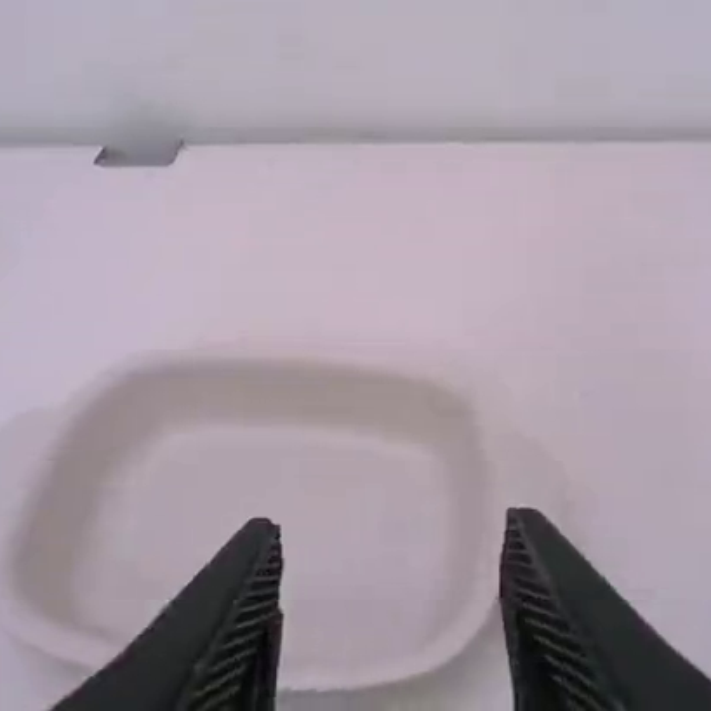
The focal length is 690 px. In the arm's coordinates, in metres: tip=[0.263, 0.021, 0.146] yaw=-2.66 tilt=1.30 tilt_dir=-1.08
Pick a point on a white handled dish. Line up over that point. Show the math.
White handled dish: at (249, 485)
Where the gripper would land: below the picture
Error right in the picture: about -0.073 m
Error up in the picture: about 0.131 m
Picture right, in the arm's axes = (cos(yaw), sin(yaw)) = (cos(-2.66), sin(-2.66)) = (-0.886, -0.463)
Picture up, in the arm's axes = (-sin(yaw), cos(yaw)) = (0.463, -0.886)
Move = error right * picture right + error up * picture up = -0.073 * (-0.886, -0.463) + 0.131 * (0.463, -0.886) = (0.125, -0.082) m
New position = tip + move = (0.263, 0.021) + (0.125, -0.082) = (0.388, -0.061) m
Length of the move = sqrt(0.125^2 + (-0.082)^2) = 0.149 m
Already lined up (within 0.02 m)? 0.149 >= 0.02, so no
